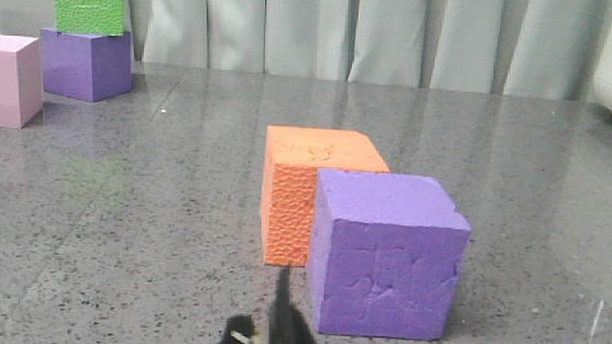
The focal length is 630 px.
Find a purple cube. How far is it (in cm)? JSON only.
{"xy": [390, 235], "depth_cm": 26.5}
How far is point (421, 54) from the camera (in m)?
0.76
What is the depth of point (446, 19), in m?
0.73
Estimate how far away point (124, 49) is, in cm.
61.8
